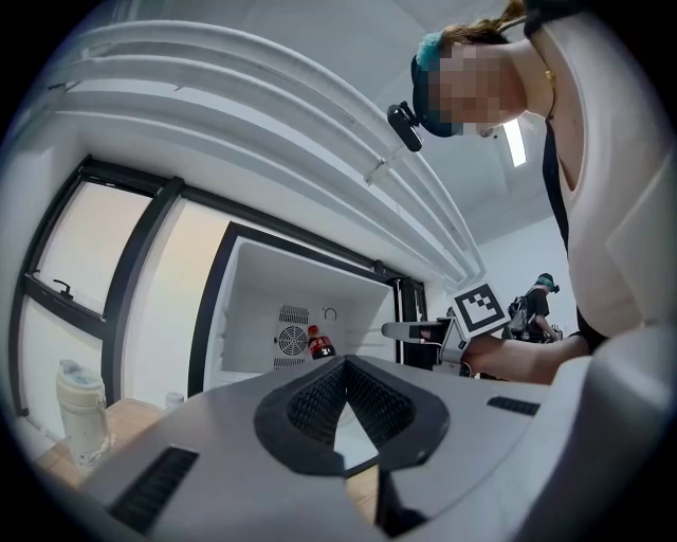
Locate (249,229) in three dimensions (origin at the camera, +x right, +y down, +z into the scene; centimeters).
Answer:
(-15.2, -7.1, 24.1)

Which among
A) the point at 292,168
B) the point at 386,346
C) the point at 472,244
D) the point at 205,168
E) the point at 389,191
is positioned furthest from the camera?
the point at 472,244

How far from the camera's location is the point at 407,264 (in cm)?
157.8

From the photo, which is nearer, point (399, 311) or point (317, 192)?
point (399, 311)

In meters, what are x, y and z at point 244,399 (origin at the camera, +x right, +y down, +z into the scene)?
(-0.042, 0.057, 0.054)

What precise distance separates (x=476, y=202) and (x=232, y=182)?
3565 millimetres

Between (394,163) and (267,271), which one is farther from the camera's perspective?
(394,163)

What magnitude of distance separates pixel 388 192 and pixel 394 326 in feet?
3.427

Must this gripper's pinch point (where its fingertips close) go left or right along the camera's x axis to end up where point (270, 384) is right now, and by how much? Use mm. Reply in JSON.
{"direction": "left", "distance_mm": 44}

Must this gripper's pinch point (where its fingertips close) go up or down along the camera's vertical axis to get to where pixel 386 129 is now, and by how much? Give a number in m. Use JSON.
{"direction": "up", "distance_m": 0.778}

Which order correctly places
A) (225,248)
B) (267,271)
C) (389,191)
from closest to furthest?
(225,248) → (267,271) → (389,191)

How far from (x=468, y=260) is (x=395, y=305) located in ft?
7.070

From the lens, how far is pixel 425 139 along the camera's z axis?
154.1 cm

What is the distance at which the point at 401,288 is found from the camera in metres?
0.406

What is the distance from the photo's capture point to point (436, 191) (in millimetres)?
959

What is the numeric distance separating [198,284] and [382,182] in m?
1.239

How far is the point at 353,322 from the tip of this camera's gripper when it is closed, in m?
0.401

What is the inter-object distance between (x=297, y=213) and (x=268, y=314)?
2.534 feet

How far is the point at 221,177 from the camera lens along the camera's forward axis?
692 mm

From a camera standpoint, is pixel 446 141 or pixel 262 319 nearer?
pixel 262 319

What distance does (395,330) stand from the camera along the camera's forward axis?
0.778 feet

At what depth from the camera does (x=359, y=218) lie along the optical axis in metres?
1.120

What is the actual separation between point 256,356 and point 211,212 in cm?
95.3

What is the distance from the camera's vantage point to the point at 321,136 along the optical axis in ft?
2.270

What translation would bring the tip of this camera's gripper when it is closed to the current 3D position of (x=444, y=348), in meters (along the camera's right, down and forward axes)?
(0.126, 0.045, 0.061)

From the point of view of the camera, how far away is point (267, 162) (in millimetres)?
772

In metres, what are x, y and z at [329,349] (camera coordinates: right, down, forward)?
(-0.027, 0.199, 0.381)
